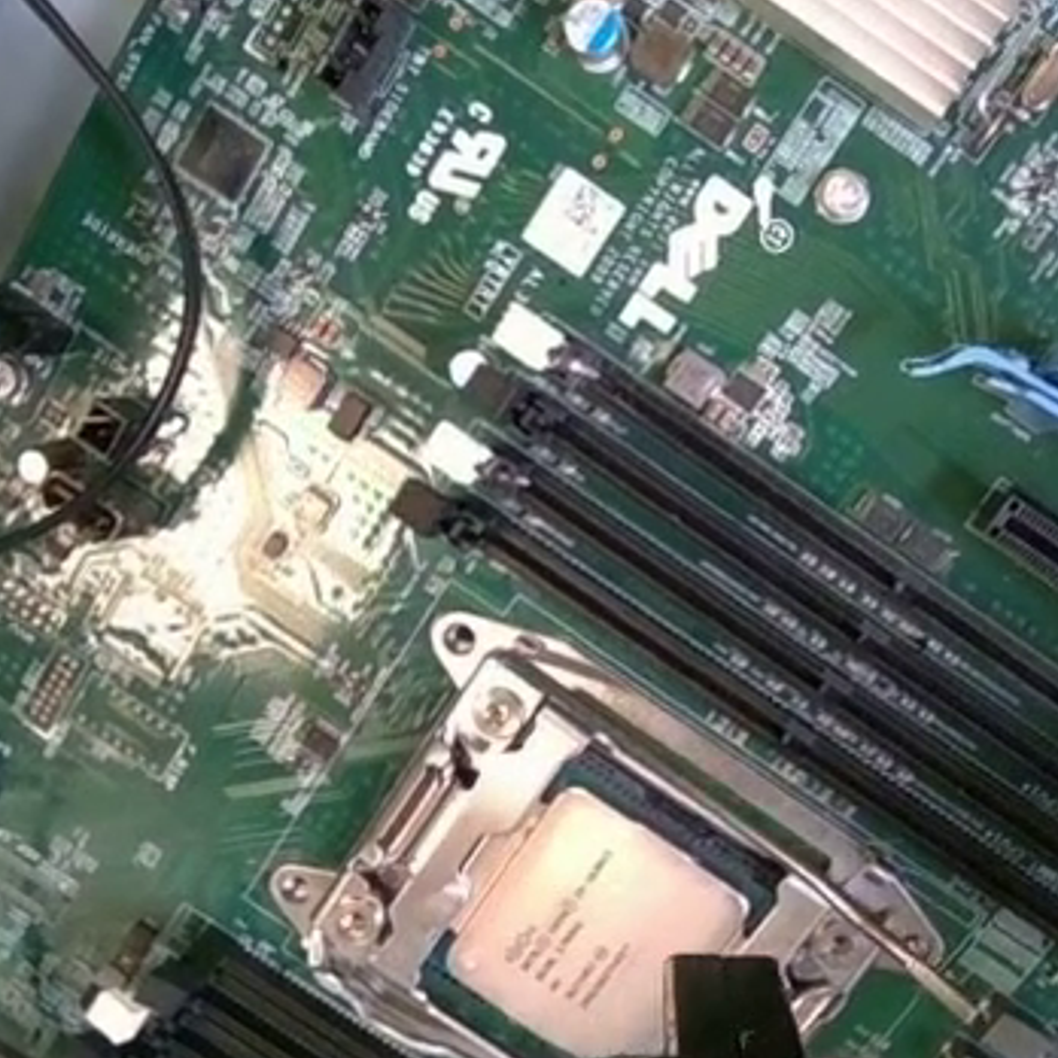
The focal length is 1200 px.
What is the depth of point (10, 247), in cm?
20.9
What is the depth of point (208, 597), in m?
0.204
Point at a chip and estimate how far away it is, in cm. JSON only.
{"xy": [223, 153], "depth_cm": 18.8}
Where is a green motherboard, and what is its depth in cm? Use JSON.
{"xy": [196, 694], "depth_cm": 20.8}
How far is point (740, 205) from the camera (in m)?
0.183
